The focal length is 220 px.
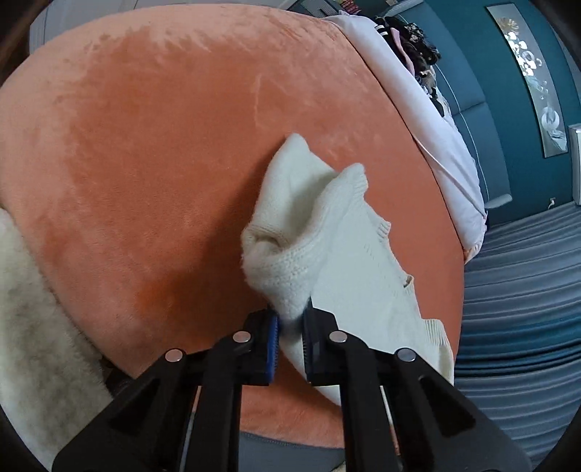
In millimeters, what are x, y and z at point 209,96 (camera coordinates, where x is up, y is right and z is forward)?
(149, -85, 192)

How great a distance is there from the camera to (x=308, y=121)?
0.299 meters

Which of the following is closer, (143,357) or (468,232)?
(143,357)

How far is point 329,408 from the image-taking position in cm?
22.9

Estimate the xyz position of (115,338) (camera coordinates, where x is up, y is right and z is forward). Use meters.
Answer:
(-0.070, -0.120, 0.107)

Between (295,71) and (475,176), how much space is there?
1493 millimetres

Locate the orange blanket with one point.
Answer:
(145, 145)

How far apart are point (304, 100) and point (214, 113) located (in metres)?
0.173

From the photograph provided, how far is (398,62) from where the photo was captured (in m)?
0.621

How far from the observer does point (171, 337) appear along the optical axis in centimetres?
13.6

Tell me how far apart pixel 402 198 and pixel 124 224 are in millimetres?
553

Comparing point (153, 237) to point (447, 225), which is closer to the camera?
point (153, 237)

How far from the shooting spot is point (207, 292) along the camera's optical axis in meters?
0.164

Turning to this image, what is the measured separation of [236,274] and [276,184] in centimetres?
8.4

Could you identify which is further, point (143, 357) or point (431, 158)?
point (431, 158)

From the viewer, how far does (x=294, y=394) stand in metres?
0.200

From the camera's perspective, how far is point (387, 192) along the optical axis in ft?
1.445

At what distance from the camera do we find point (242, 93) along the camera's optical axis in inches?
8.80

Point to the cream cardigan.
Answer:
(349, 261)
